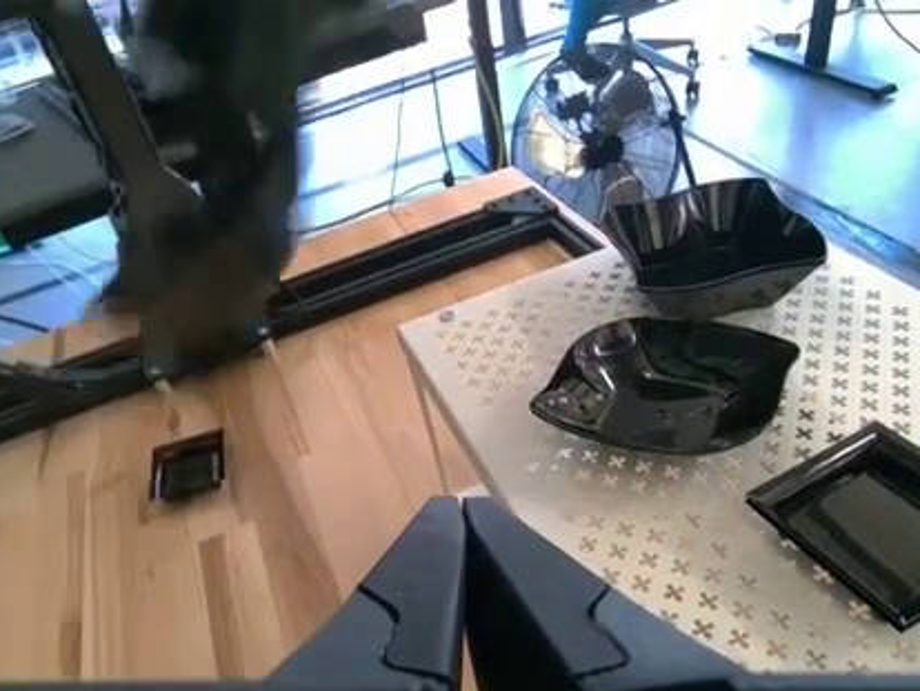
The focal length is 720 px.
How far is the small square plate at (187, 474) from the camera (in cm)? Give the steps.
Physical size: about 6.1 cm
Edges: (151, 478), (223, 458)
Apparent size = sqrt((223 - 151)^2 + (478 - 458)^2) = 75 px
Distance from the camera = focal length * physical size / apparent size = 720 * 6.1 / 75 = 58.6 cm
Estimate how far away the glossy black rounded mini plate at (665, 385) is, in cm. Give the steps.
Physical size: about 9.1 cm
Edges: (551, 379), (782, 393)
Apparent size = sqrt((782 - 551)^2 + (393 - 379)^2) = 231 px
Distance from the camera = focal length * physical size / apparent size = 720 * 9.1 / 231 = 28.4 cm
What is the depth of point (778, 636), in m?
0.234
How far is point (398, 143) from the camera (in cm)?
323.1
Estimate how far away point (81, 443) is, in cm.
65.0
